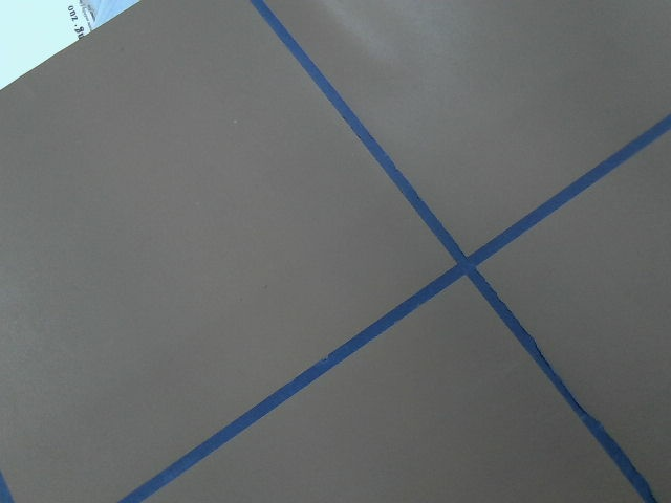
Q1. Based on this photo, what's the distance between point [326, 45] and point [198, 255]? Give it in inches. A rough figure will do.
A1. 9

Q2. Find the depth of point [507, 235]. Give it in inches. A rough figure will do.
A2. 15

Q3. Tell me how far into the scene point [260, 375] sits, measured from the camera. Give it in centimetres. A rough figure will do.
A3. 38

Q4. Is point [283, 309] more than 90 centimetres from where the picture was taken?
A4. nope

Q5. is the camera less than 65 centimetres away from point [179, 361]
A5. yep

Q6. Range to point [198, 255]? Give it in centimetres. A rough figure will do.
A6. 41

